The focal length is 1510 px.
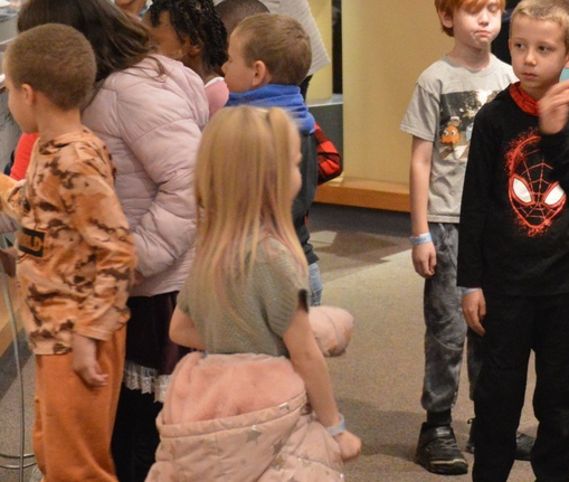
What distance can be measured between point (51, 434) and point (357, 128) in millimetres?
4653

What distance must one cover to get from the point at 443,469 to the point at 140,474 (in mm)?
950

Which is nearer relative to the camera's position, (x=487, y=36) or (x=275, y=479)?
(x=275, y=479)

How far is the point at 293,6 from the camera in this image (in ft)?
17.8

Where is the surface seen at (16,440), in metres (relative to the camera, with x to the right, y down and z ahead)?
(-0.81, 0.60, 4.61)

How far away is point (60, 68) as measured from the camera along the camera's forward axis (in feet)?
10.0

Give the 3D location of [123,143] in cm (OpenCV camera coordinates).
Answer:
(-35, -21, 328)

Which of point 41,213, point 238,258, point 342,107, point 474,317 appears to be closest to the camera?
point 238,258

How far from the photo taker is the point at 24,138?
11.8 ft

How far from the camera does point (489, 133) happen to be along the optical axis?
11.6ft

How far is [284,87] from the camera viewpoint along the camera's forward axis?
3726 mm

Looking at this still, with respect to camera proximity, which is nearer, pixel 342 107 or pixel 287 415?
pixel 287 415

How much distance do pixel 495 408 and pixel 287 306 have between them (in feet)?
4.11

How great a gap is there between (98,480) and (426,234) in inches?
49.8

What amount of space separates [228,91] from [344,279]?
266 centimetres

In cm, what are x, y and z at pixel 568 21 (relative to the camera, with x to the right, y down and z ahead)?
(65, -50, 341)

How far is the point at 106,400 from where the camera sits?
3164 millimetres

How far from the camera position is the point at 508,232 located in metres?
3.52

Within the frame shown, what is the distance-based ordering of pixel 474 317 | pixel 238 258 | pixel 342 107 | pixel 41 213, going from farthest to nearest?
pixel 342 107 → pixel 474 317 → pixel 41 213 → pixel 238 258

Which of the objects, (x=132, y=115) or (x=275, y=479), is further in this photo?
(x=132, y=115)

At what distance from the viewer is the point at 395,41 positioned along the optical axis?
738 cm

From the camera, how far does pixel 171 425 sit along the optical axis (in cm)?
254

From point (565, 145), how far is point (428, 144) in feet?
2.33
